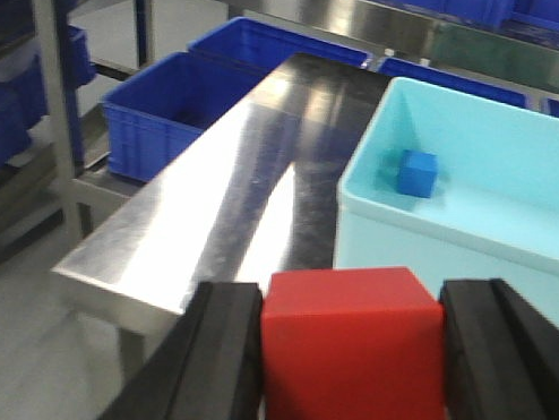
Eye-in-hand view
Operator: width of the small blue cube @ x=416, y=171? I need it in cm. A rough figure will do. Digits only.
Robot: 4
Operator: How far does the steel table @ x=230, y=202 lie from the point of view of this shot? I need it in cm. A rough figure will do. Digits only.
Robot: 52
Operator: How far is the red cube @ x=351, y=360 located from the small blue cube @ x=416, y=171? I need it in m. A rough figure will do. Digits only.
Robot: 0.46
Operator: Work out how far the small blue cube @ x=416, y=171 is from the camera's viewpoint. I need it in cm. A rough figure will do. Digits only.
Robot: 55
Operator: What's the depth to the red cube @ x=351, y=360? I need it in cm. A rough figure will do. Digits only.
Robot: 10
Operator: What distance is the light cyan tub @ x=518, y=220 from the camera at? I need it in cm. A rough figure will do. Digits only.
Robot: 57
